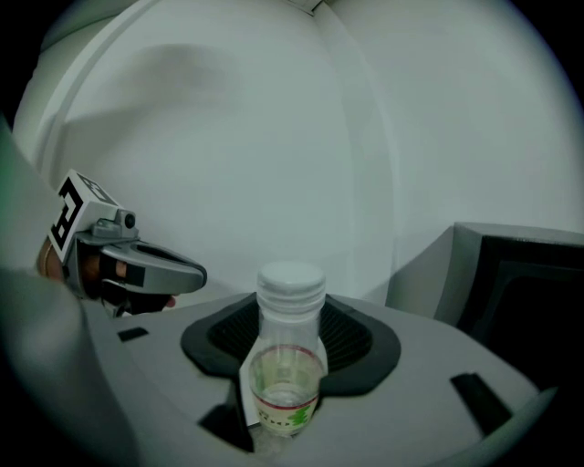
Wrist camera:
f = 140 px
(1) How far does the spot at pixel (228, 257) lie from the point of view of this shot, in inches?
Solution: 11 inches.
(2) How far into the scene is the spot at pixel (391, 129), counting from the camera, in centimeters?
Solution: 35 centimeters.
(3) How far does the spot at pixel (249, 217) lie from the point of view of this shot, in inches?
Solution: 12 inches.
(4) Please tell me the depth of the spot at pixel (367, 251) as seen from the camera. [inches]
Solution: 17 inches.
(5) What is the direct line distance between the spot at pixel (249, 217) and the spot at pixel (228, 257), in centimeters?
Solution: 10 centimeters.
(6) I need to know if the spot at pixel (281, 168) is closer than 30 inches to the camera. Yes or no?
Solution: Yes.
